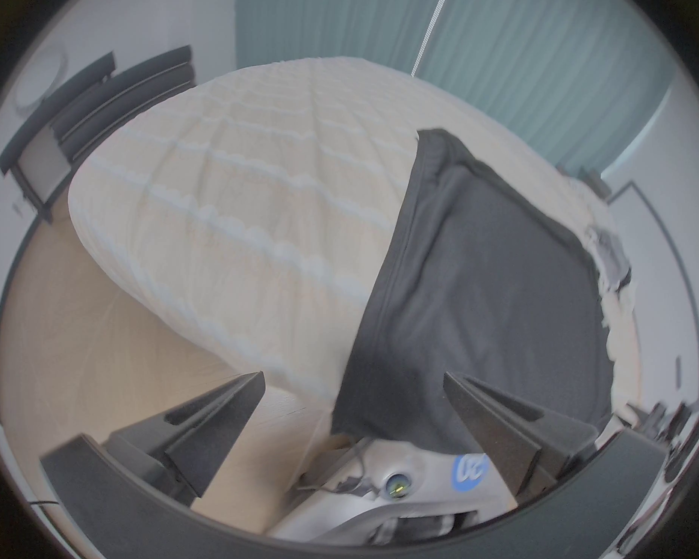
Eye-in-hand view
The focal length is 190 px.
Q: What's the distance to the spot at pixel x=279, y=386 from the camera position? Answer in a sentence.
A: The spot at pixel x=279, y=386 has a depth from the camera of 0.133 metres.
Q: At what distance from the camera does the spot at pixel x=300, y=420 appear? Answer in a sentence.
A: In camera coordinates, the spot at pixel x=300, y=420 has a depth of 0.449 metres.
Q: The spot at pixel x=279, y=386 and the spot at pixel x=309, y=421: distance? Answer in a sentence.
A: The vector from the spot at pixel x=279, y=386 to the spot at pixel x=309, y=421 has a length of 0.448 metres.
